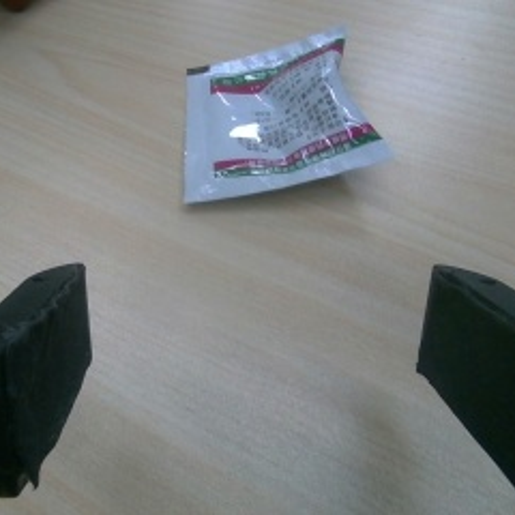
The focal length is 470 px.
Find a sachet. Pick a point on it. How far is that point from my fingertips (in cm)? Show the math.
Where the fingertips would meet: pixel (248, 284), depth ≈ 11.2 cm
Sachet: pixel (277, 116), depth ≈ 17.8 cm
Forward = object depth − fingertip depth = 17.8 − 11.2 = 6.6 cm
Right of the fingertips ≈ 1.6 cm
Down from the fingertips ≈ -6.0 cm
Straight-line distance = √(forward² + right² + down²) = √(6.6² + 1.6² + (-6.0)²) = 9.1 cm
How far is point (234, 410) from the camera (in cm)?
12.3
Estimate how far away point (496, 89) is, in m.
0.190
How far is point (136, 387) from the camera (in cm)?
12.9
